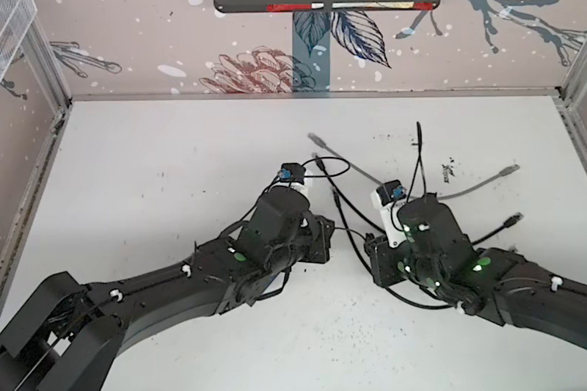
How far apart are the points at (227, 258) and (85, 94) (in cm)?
81.3
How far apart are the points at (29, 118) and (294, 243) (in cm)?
74.0
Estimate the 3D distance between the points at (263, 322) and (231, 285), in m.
0.316
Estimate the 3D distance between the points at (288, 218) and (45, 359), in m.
0.326
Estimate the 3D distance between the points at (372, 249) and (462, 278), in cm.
16.2
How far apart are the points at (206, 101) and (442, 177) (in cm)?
58.0
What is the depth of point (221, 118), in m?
1.295
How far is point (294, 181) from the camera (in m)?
0.787
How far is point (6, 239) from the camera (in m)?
1.058
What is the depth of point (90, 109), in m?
1.269
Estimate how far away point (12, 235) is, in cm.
106.7
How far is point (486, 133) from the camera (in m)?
1.190
